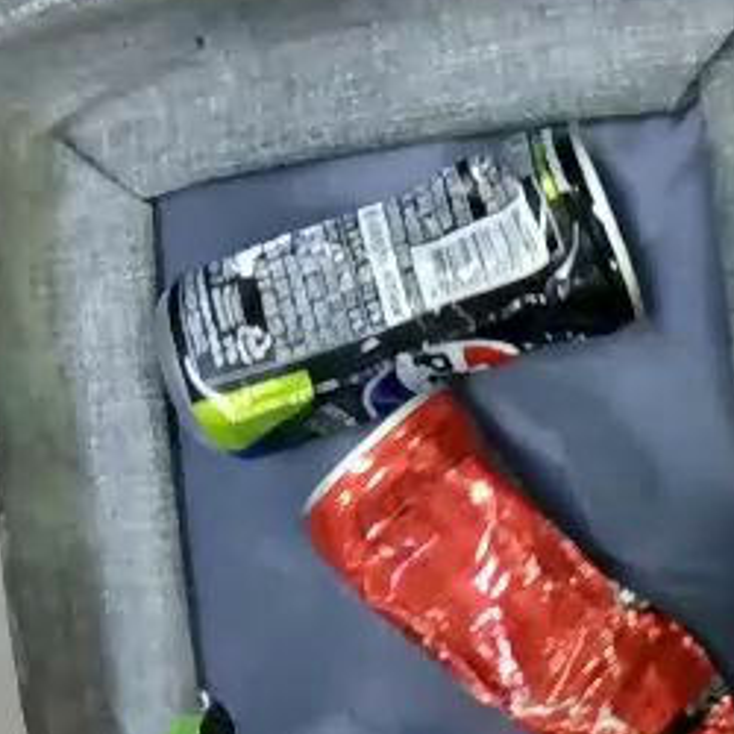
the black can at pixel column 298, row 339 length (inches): 4.4
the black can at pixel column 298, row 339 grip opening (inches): 1.8
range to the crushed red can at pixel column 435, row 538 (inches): 9.7
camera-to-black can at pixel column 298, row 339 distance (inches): 9.7
